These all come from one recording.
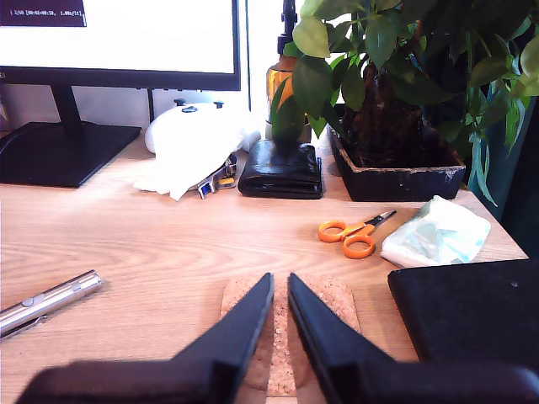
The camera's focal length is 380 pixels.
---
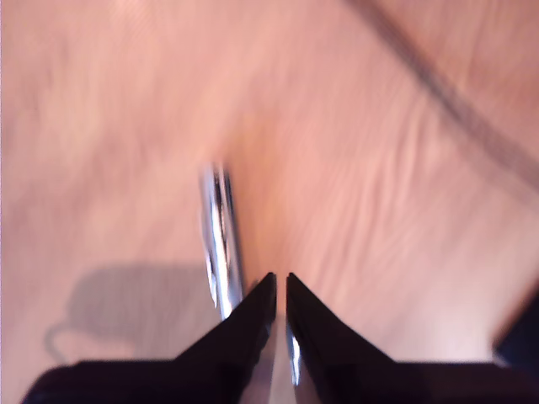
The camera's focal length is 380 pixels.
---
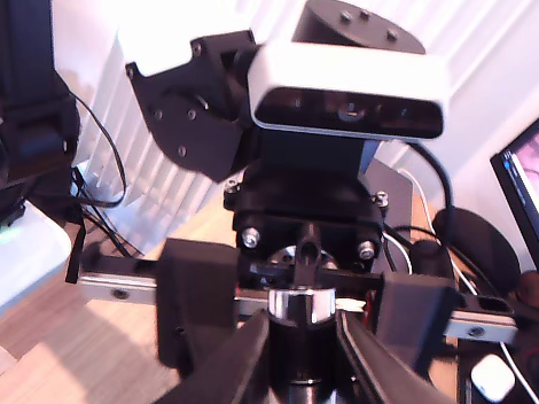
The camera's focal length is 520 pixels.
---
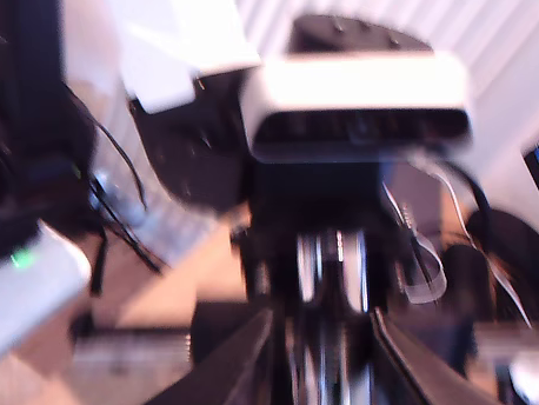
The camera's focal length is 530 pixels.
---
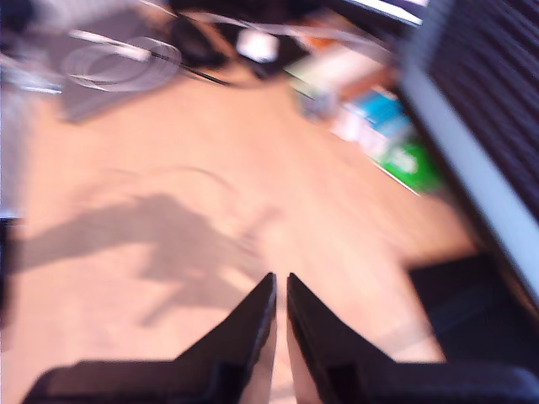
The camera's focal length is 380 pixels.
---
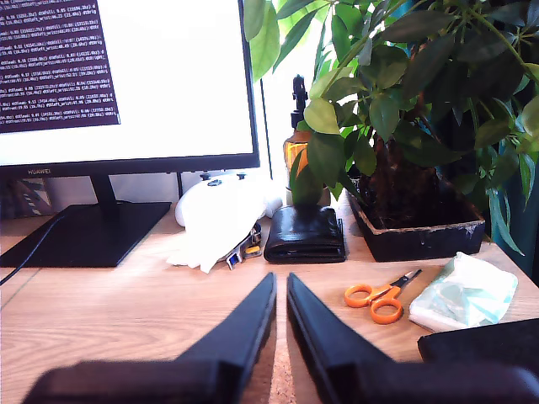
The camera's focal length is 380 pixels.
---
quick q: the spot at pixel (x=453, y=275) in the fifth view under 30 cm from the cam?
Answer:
No.
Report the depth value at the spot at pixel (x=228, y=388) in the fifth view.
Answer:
6.1 cm.
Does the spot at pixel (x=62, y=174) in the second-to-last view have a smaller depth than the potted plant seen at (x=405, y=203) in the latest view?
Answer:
No.
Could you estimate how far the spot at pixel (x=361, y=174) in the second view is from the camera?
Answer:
22.5 cm.
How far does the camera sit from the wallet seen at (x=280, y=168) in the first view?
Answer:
43.5 cm.
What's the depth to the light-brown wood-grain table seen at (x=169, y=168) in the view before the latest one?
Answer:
57.0 cm.
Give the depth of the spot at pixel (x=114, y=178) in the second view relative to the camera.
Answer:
18.6 cm.
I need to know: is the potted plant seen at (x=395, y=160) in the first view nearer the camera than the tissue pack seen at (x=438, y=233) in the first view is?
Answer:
No.
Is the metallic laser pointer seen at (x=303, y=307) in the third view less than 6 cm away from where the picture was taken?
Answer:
No.
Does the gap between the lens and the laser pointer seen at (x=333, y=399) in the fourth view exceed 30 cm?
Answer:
No.
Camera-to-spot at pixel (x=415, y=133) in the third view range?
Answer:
16.8 cm.
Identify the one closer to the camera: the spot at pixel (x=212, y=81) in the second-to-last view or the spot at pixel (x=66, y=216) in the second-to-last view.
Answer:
The spot at pixel (x=66, y=216) in the second-to-last view.
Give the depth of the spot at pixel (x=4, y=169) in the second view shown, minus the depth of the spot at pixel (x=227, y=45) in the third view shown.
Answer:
-10.2 cm.
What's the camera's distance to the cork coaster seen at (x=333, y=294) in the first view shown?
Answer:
29.2 cm.
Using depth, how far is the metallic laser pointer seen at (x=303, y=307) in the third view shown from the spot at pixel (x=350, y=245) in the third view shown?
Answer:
9.2 cm.
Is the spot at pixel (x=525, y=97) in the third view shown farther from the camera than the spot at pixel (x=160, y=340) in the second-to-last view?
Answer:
Yes.
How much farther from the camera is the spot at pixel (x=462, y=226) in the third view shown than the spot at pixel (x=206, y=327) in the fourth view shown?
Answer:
66.4 cm.
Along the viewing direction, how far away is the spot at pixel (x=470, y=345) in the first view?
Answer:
22.7 cm.
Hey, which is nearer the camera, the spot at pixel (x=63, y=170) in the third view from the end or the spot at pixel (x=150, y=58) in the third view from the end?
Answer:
The spot at pixel (x=150, y=58) in the third view from the end.
